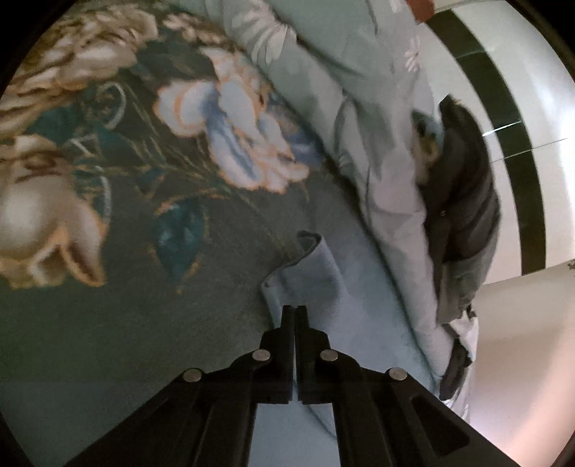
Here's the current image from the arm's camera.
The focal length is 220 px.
Give the pixel coordinates of a dark floral bedspread.
column 119, row 151

Does the photo show a grey garment?
Yes

What's the length of the vector from the spot at pixel column 429, row 268 to the spot at pixel column 363, row 106 in metres? Roughly is fine.
0.23 m

From the spot at pixel column 155, row 150, how far is the spot at pixel column 138, row 378 in metres? Roughly is fine.
0.14 m

